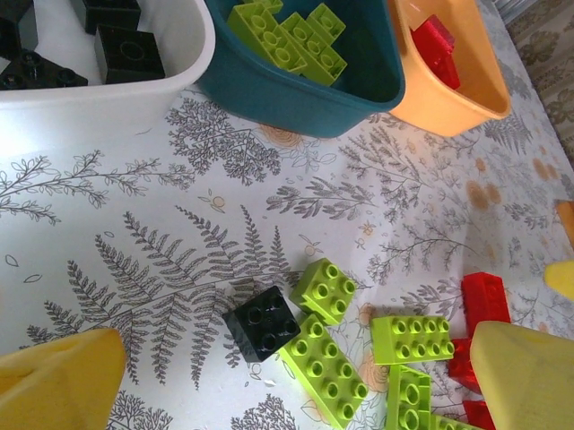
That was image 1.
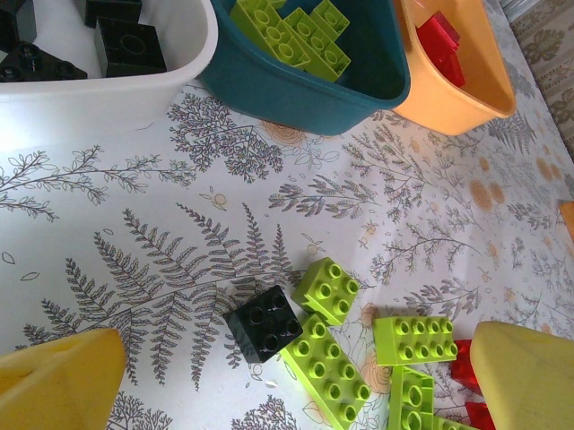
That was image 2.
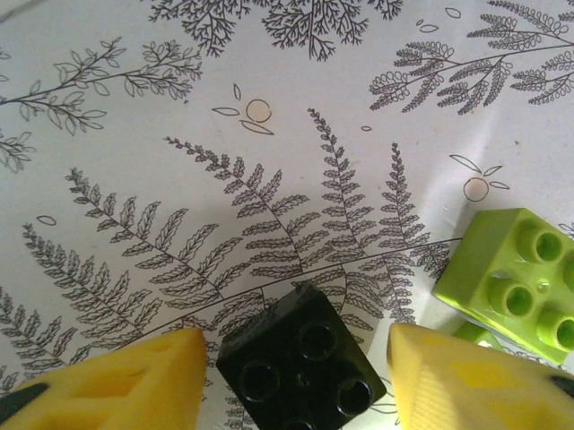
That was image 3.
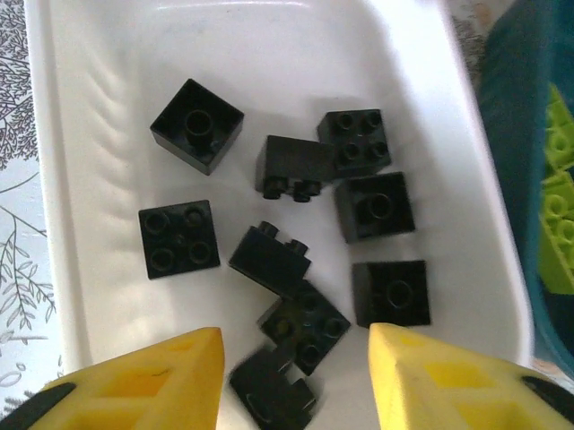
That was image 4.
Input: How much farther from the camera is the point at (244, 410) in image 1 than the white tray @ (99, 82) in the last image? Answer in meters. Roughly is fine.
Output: 0.03 meters
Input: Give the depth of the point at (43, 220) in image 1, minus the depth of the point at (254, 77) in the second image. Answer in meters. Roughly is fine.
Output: -0.04 meters
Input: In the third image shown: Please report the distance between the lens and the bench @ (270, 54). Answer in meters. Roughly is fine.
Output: 0.11 meters
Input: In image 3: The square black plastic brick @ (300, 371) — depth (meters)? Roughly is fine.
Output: 0.08 meters
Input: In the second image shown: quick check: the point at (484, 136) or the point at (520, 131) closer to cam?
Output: The point at (484, 136)
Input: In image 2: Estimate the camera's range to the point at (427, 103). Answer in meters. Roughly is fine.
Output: 0.33 meters
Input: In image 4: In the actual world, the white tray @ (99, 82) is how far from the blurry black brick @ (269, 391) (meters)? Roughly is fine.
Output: 0.16 meters
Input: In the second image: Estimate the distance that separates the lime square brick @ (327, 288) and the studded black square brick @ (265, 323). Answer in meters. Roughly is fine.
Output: 0.05 meters
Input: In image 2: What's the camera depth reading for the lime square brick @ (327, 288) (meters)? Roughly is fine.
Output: 0.22 meters
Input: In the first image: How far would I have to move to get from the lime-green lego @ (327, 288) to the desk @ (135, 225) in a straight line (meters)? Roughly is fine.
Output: 0.12 meters
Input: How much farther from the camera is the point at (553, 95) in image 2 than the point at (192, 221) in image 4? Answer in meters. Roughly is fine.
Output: 0.52 meters
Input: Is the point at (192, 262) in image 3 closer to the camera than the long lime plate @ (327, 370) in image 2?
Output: Yes
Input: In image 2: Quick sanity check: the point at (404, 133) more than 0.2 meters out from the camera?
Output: Yes
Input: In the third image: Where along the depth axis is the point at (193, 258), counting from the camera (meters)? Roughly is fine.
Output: 0.10 meters
